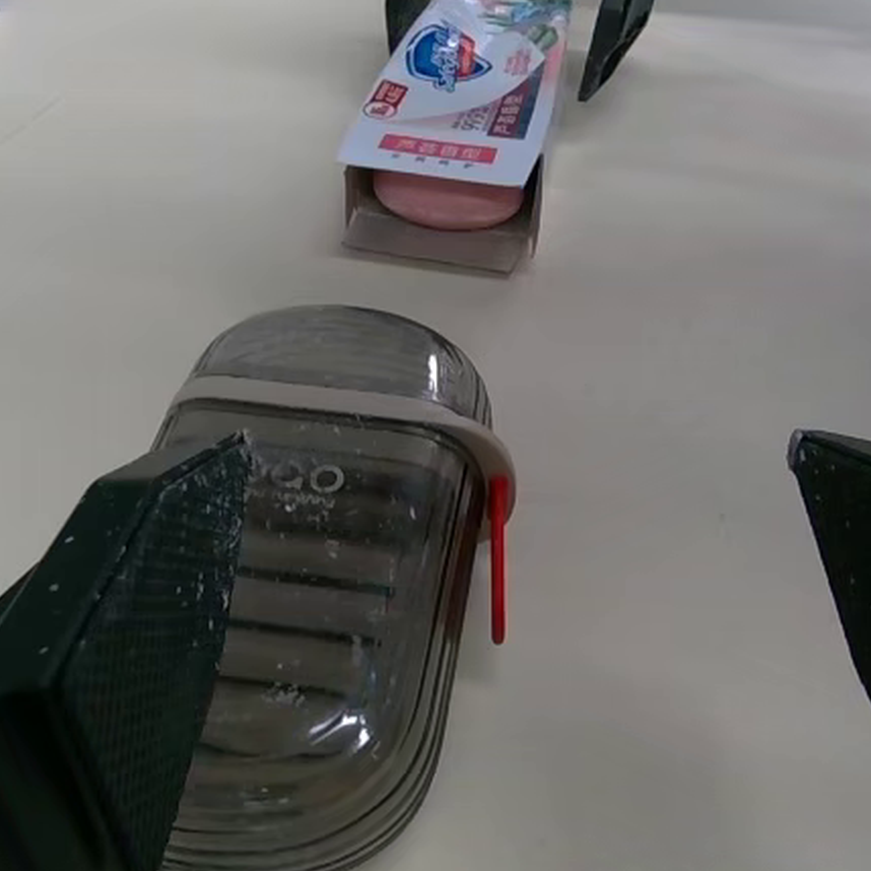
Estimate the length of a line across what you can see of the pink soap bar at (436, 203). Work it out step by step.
True size ≈ 4.3 cm
Opposite edges: (376, 196), (515, 213)
Size in the image = √((515 − 376)² + (213 − 196)²) = 140 px
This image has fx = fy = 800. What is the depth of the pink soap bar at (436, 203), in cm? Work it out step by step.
Depth = focal length × true size ÷ size in the image = 800 × 4.3 ÷ 140 = 24.6 cm
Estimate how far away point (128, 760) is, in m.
0.07
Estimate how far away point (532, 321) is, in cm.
22.9
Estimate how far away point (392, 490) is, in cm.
14.1
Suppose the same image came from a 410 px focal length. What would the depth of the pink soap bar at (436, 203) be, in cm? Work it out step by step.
Depth = focal length × true size ÷ size in the image = 410 × 4.3 ÷ 140 = 12.6 cm
